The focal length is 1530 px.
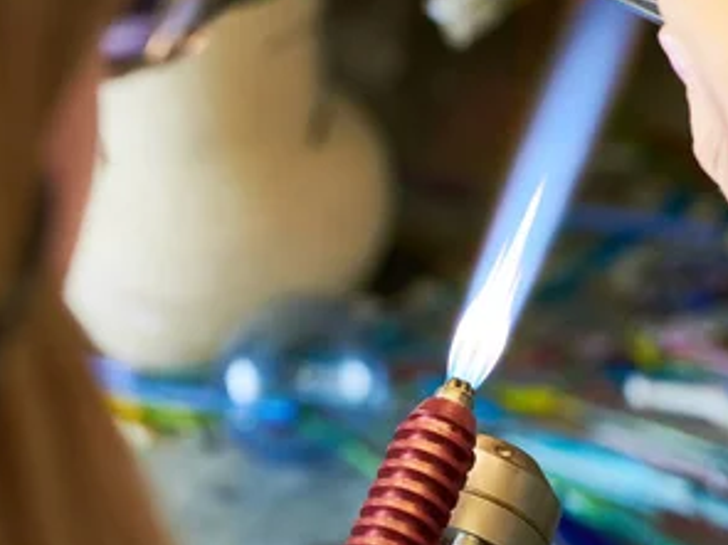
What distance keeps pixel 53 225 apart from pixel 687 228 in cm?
56

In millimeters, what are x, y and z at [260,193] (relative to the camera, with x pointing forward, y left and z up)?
(717, 48, 37)

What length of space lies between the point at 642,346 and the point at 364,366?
137mm

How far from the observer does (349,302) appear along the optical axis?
0.71 metres

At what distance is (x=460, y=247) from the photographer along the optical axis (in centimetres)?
83

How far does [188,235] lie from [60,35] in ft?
1.44

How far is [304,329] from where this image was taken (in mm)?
676

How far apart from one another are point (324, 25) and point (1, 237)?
50 cm

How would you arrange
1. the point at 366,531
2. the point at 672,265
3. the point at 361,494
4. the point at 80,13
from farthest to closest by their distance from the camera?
the point at 672,265 > the point at 361,494 > the point at 366,531 > the point at 80,13

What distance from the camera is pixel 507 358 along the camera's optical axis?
711 mm

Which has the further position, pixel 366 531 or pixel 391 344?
pixel 391 344

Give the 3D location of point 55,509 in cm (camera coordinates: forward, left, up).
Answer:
(27, 5, -4)

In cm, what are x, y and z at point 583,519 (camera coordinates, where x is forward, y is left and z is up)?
(60, -9, -10)

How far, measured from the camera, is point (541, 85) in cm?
95

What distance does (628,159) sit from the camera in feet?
2.85

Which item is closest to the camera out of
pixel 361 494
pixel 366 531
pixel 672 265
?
pixel 366 531

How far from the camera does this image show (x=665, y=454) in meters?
0.63

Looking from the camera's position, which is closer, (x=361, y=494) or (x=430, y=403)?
(x=430, y=403)

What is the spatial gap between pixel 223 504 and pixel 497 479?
284 mm

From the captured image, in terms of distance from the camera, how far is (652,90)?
0.92 m

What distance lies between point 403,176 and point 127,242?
23cm

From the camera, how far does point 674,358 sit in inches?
27.6

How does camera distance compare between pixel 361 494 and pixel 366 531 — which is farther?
pixel 361 494
